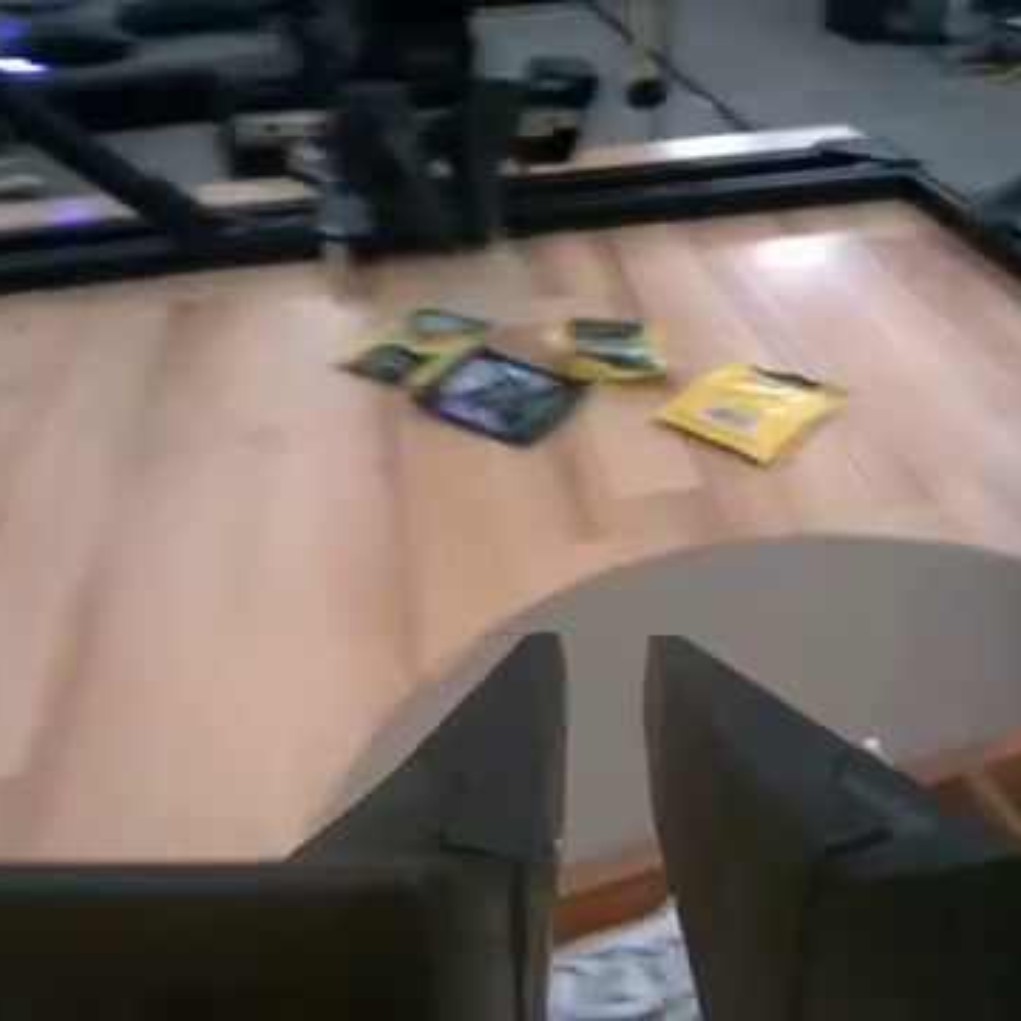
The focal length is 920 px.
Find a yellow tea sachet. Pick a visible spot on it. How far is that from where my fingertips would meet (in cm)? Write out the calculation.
Where the fingertips would meet: at (611, 672), depth ~ 10.9 cm
Yellow tea sachet: at (608, 350), depth ~ 50.2 cm
Forward = object depth - fingertip depth = 50.2 - 10.9 = 39.3 cm
Right of the fingertips ~ 3.7 cm
Down from the fingertips ~ -10.9 cm
Distance = sqrt(forward**2 + right**2 + down**2) = sqrt(39.3**2 + 3.7**2 + (-10.9)**2) = 41.0 cm
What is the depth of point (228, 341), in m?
0.548
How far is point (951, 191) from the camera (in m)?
0.638
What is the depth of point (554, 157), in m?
0.486
